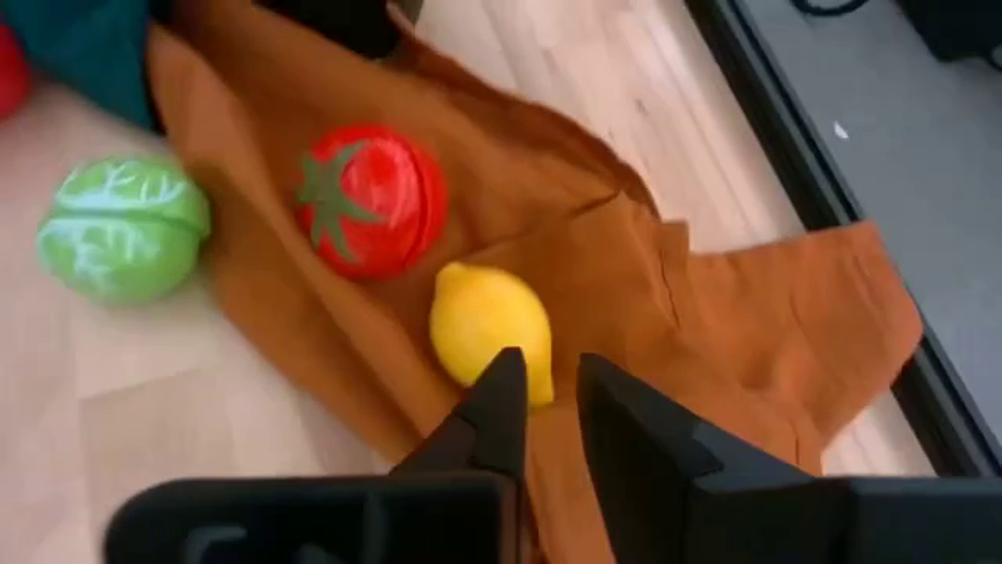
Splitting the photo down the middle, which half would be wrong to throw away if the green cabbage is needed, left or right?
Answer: left
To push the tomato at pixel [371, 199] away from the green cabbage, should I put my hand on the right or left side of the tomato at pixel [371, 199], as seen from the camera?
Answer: left
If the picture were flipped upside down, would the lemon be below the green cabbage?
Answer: no
